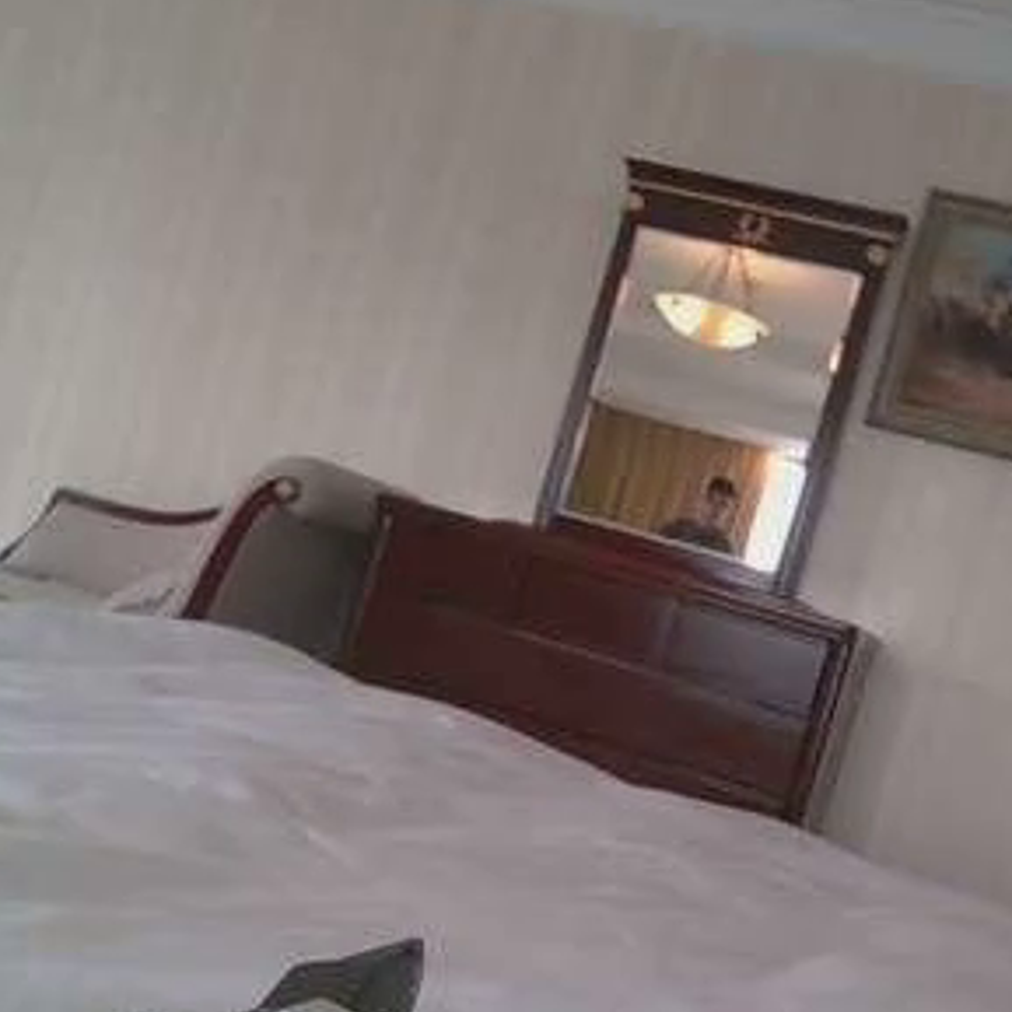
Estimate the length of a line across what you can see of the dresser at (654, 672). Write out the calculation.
Actual span ≈ 116.5 cm
Endpoints: (367, 579), (843, 734)
Apparent span = √((843 − 367)² + (734 − 579)²) = 501 px
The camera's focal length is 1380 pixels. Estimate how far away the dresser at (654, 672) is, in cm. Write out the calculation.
Distance = focal length × actual span ÷ apparent span = 1380 × 116.5 ÷ 501 = 320.9 cm
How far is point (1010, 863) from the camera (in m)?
3.353
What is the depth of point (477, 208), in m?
3.691
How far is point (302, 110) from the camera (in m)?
3.811
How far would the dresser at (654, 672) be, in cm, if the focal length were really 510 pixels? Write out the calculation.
Distance = focal length × actual span ÷ apparent span = 510 × 116.5 ÷ 501 = 118.6 cm
